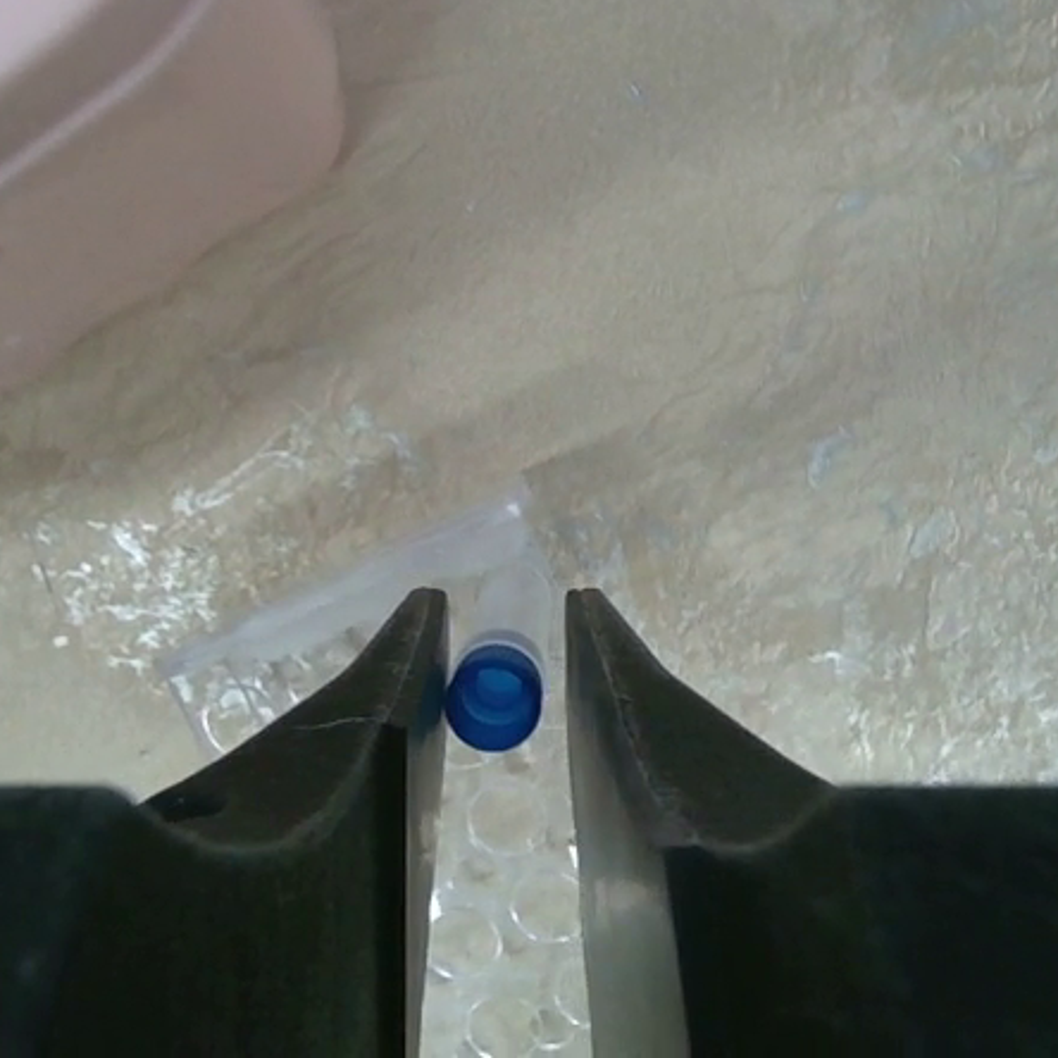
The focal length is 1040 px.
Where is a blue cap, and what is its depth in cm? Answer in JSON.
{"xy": [494, 696], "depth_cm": 13.7}
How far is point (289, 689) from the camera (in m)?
0.229
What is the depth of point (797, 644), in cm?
21.9
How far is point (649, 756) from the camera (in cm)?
8.6
